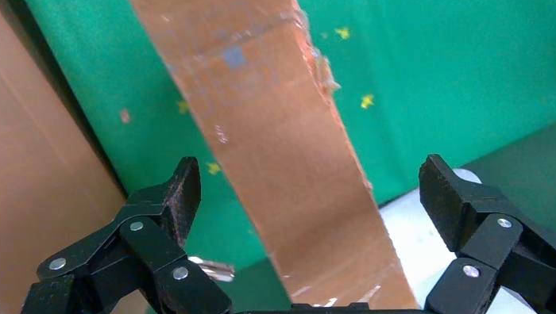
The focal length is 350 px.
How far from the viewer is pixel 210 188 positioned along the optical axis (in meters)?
0.387

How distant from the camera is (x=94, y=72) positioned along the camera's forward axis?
32.4 cm

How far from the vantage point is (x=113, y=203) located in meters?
0.332

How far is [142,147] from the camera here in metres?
0.356

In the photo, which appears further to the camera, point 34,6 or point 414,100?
point 414,100

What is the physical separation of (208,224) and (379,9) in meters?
0.307

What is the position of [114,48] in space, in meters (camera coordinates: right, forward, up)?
(-0.152, 0.322, 0.101)

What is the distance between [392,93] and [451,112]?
0.092m

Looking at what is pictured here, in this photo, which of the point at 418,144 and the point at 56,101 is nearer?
the point at 56,101

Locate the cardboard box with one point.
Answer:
(267,135)

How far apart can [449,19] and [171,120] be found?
33.6 cm

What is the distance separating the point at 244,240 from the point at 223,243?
0.080 feet

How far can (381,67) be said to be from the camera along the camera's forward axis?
0.392 metres

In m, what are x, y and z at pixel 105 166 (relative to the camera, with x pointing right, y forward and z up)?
(-0.172, 0.348, -0.010)

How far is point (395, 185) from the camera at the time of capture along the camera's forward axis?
44.5cm

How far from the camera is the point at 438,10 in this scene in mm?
387

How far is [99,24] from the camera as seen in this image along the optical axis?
313 mm
